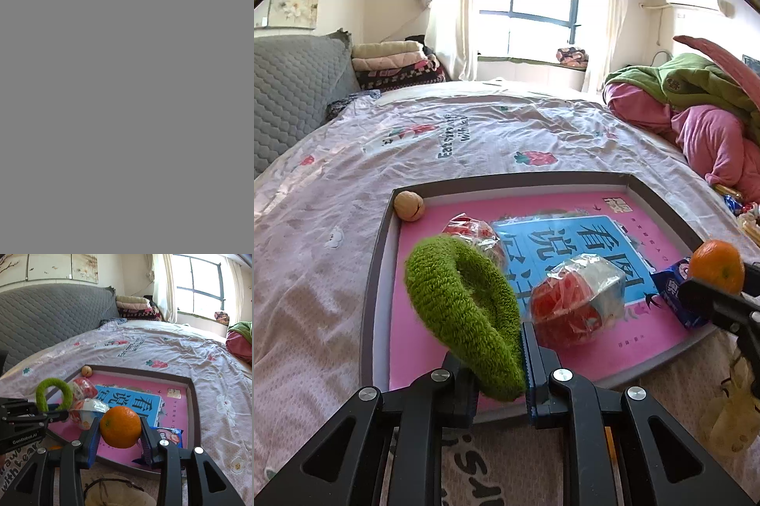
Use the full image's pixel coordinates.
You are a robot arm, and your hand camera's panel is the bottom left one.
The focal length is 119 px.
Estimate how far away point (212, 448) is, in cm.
13.4
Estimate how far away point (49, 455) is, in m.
0.06
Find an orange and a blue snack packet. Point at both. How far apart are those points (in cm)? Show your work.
Orange: at (121, 426), depth ~ 9.2 cm
Blue snack packet: at (168, 436), depth ~ 14.2 cm
Gap across the image ~ 7.2 cm
Depth gap = 14.2 - 9.2 = 5.0 cm
Straight-line distance = sqrt(gap across the image**2 + depth gap**2) = sqrt(7.2**2 + 5.0**2) = 8.8 cm
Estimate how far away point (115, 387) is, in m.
0.29
